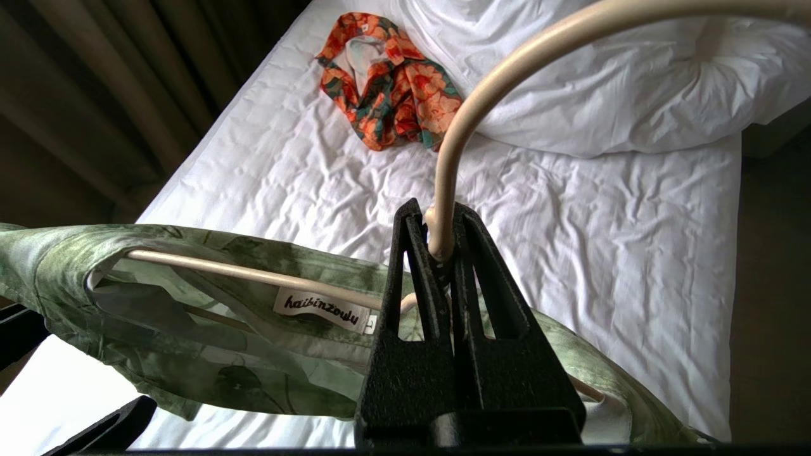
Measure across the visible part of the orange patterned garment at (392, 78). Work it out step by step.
Actual span: about 22.4 cm
Edges: (351, 123), (419, 51)
Span in pixels = sqrt((419 - 351)^2 + (123 - 51)^2) = 99 px
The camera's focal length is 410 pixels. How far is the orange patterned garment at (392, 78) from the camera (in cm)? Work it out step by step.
Depth = focal length * actual span / span in pixels = 410 * 22.4 / 99 = 92.8 cm
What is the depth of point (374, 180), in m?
0.90
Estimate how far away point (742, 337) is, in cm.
132.8
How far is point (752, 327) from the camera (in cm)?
134.8
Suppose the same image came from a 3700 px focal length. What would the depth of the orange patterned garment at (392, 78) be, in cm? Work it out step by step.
Depth = focal length * actual span / span in pixels = 3700 * 22.4 / 99 = 837.2 cm
